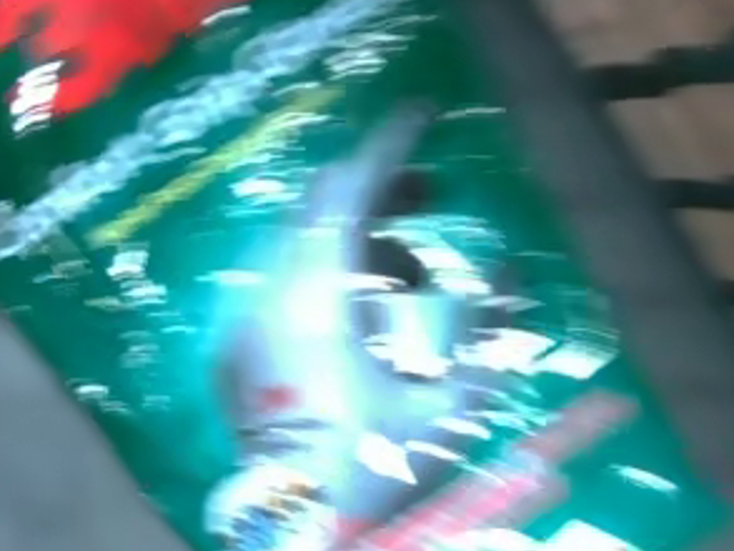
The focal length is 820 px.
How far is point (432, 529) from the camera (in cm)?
22.9
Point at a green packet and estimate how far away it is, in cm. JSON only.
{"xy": [181, 118], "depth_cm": 19.3}
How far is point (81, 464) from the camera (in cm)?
21.9
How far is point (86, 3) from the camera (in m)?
0.183
